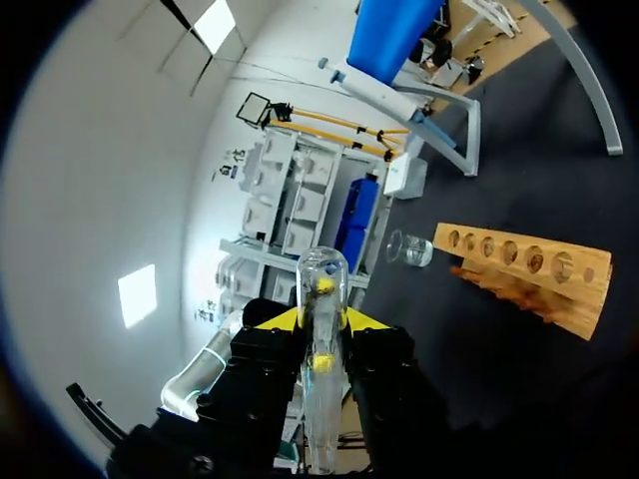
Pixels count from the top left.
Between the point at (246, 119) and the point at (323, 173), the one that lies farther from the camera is the point at (323, 173).
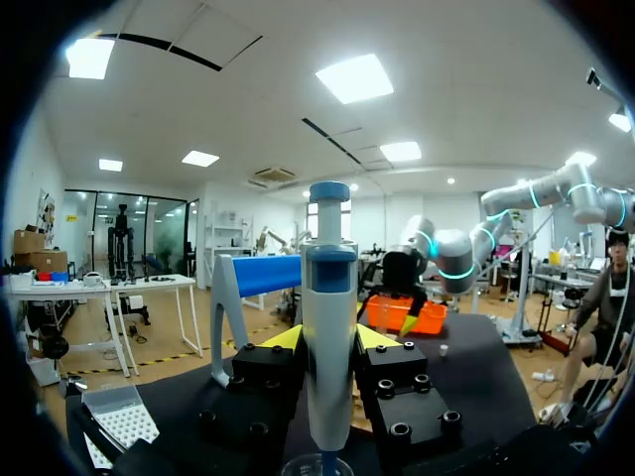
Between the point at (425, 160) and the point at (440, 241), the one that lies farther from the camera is the point at (425, 160).
